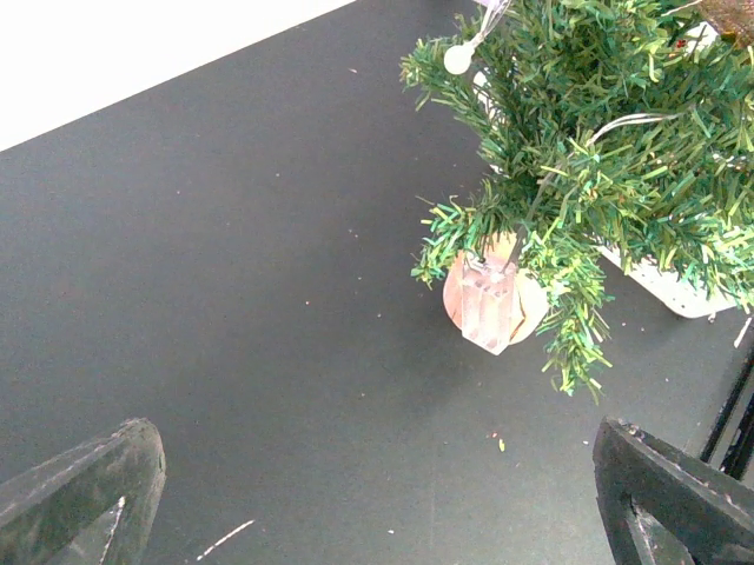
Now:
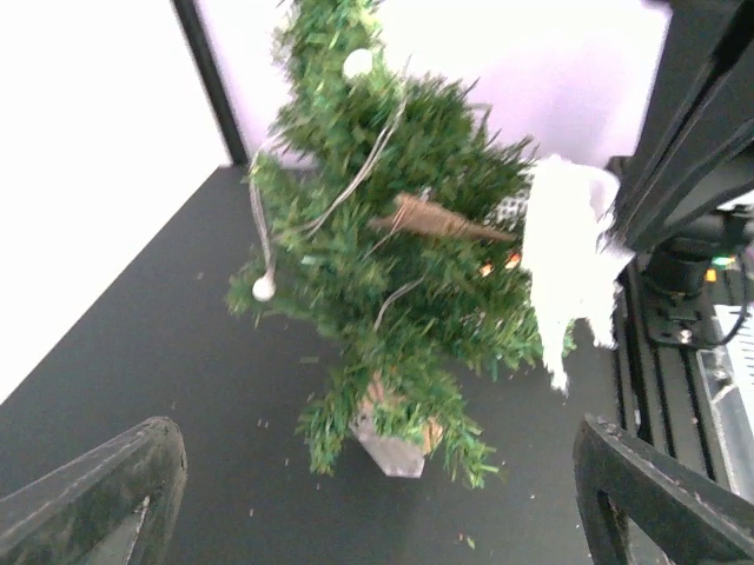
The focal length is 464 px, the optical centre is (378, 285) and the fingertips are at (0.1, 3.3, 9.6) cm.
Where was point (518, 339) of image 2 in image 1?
[740, 255]
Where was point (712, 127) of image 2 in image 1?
out of view
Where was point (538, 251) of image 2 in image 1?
out of view
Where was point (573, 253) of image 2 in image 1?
out of view
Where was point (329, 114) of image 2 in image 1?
out of view
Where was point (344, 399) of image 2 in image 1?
[484, 222]
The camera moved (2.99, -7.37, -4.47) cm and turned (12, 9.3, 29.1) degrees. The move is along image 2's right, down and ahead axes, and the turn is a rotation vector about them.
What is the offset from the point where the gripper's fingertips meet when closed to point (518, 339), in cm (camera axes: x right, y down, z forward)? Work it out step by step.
Match in image 1: (740, 255)
Lens distortion: small
With the camera's turn undone = (740, 255) rotated by (-12, -9.3, -29.1) degrees = (598, 212)
Parallax in y = 212 - 339 = -127 px
Pixels from centre = 212 - 285 = -73 px
Depth = (focal length × move down - pixels from centre × move ahead) / parallax = (464 × (-7.37) - (-73) × (-4.47)) / (-127) = (-3419.68 - 326.31) / (-127) = -3745.99 / (-127) = 29.5 cm
Right of the camera = (x - centre x) × depth / focal length = (518 - 378) × 29.5 / 464 = 8.9 cm
Down from the camera = (y - centre y) × depth / focal length = (339 - 285) × 29.5 / 464 = 3.4 cm
From the fingertips = (right, down, depth) - fingertips = (8.9, 3.4, 29.5) - (0.1, 3.3, 9.6) = (8.8, 0.1, 19.9) cm
If I closed now, would that point be between the fingertips? no
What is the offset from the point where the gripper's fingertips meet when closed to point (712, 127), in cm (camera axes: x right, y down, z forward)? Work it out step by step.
Match in image 1: out of view, so can't triangulate
Depth by eye ≈ 13.5 cm
Right of the camera ≈ 9.9 cm
Down from the camera ≈ -4.7 cm
From the fingertips = (right, down, depth) - fingertips = (9.9, -4.7, 13.5) - (0.1, 3.3, 9.6) = (9.8, -8.0, 3.9) cm
If I closed now, would that point be between the fingertips? no
